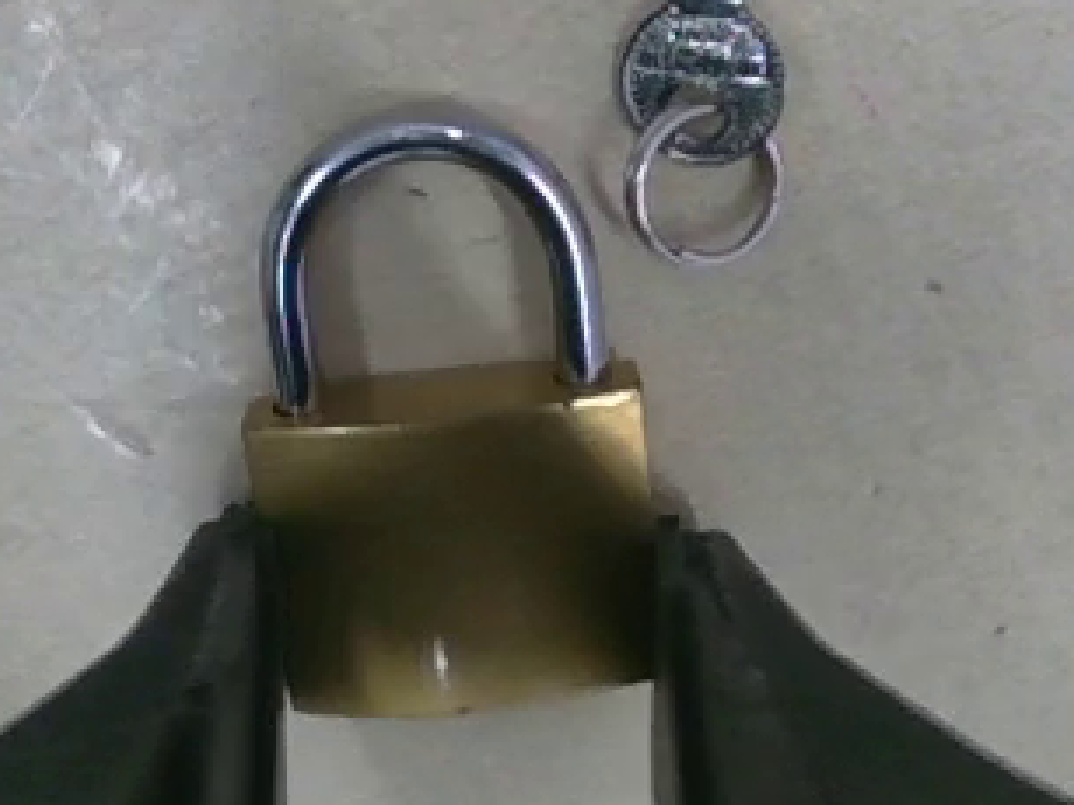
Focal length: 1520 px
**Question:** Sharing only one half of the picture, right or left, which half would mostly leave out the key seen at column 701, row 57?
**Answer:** left

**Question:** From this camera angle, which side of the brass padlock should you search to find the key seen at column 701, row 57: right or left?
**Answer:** right

